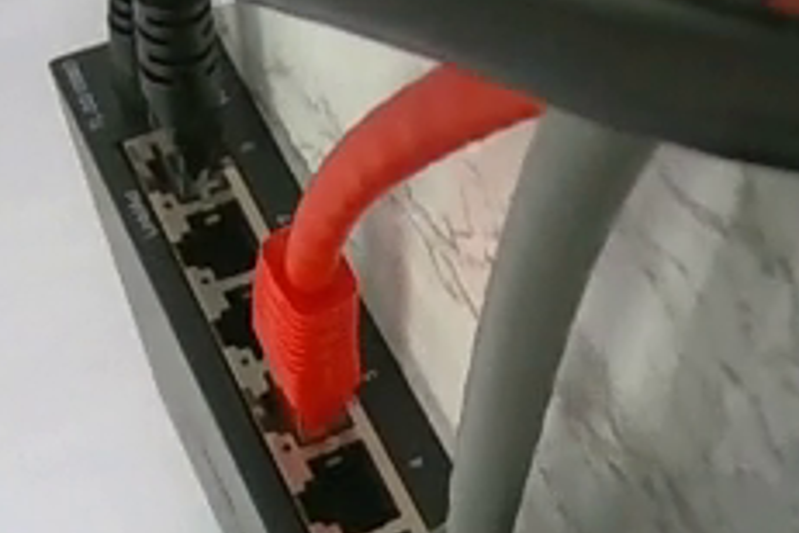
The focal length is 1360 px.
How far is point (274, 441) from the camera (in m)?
0.176
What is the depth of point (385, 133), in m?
0.110
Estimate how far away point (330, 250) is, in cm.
13.6
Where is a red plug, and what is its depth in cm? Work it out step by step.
Pixel: (309, 320)
Edges: (258, 335), (358, 331)
Size in the image = √((358 - 258)² + (335 - 331)²) = 100 px
True size ≈ 1.2 cm
Distance from the camera = focal length · true size / size in the image = 1360 · 1.2 / 100 = 16.3 cm
